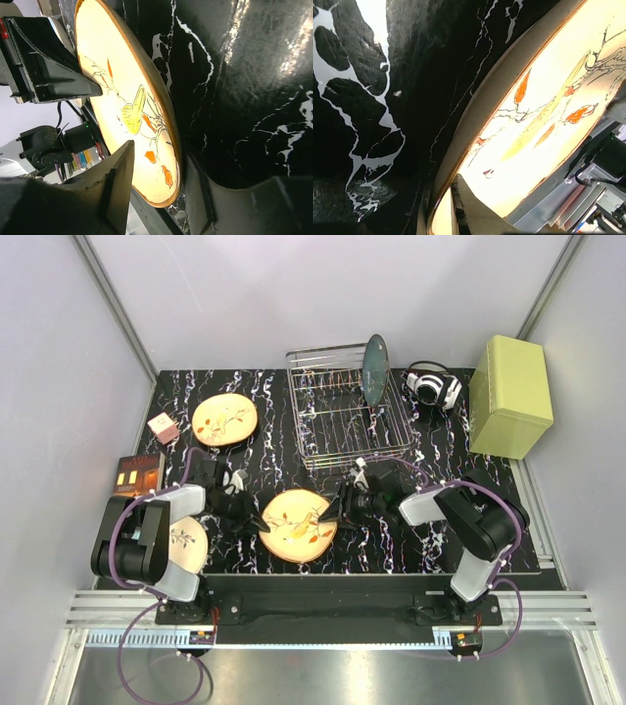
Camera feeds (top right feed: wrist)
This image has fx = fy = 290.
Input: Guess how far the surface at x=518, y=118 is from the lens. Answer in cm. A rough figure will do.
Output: 17 centimeters
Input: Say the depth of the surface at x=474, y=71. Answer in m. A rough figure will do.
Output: 0.13 meters
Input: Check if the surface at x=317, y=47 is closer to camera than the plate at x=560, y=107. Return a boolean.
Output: true
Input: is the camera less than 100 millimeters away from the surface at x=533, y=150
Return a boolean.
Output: false
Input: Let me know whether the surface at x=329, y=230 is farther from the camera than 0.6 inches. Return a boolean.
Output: true
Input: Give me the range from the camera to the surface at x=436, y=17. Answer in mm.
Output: 95 millimeters
